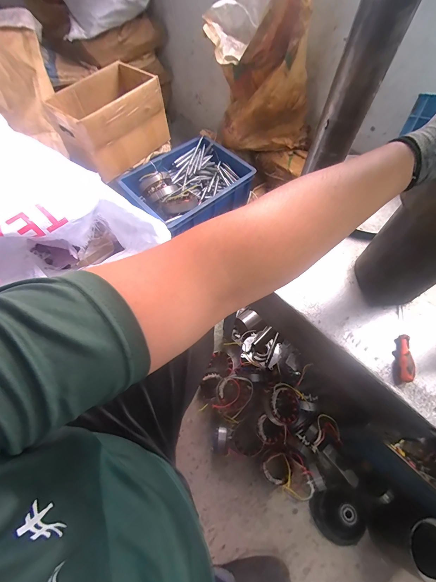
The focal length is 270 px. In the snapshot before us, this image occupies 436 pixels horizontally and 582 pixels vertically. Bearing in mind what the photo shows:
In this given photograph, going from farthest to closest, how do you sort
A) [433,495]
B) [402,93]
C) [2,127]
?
[402,93] > [2,127] > [433,495]

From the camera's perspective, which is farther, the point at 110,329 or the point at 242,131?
the point at 242,131

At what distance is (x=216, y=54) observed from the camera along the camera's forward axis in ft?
3.029

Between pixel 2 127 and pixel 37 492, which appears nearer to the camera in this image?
pixel 37 492

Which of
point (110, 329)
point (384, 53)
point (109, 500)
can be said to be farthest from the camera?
point (384, 53)

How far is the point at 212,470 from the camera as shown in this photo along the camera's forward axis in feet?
2.541

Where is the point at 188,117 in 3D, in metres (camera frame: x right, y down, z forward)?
(-0.176, -1.050, 1.636)

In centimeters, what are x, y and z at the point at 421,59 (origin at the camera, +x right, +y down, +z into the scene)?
(58.6, -66.7, 77.7)

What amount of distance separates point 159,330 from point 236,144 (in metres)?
1.118

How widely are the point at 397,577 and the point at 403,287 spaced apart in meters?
0.741

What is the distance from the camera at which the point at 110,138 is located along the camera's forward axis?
0.836m

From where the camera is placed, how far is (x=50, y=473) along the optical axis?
210 millimetres

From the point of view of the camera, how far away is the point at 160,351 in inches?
8.47

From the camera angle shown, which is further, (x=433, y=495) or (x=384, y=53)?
(x=433, y=495)

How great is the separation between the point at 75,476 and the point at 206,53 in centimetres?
161.5

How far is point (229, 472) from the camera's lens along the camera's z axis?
768mm

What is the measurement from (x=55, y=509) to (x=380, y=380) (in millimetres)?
474

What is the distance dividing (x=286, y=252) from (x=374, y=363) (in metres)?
0.364

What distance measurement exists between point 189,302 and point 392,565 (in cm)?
93.4

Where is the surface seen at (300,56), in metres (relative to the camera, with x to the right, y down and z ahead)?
(0.257, -0.732, 0.842)

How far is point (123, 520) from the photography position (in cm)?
28.1

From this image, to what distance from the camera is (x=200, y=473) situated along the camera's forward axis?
755 millimetres

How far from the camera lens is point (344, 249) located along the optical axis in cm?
59.2
